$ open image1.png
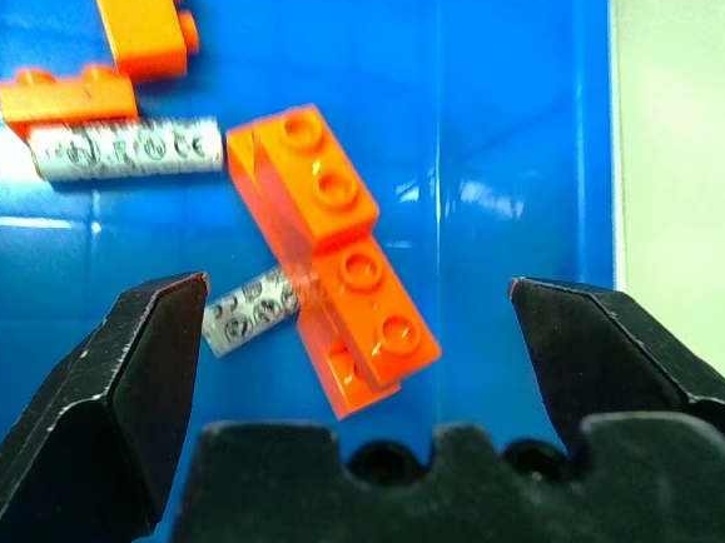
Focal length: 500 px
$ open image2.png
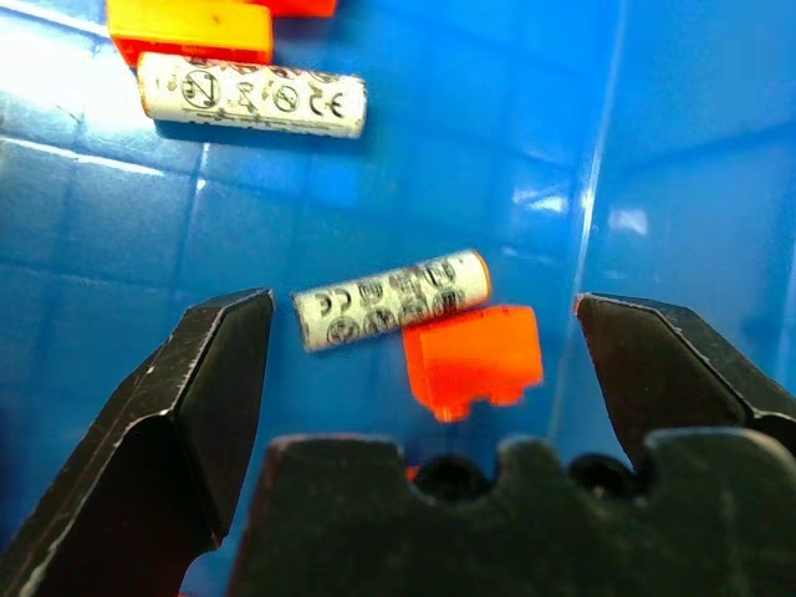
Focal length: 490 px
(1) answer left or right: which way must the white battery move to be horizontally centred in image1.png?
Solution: Right
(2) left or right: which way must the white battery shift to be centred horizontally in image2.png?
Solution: Right
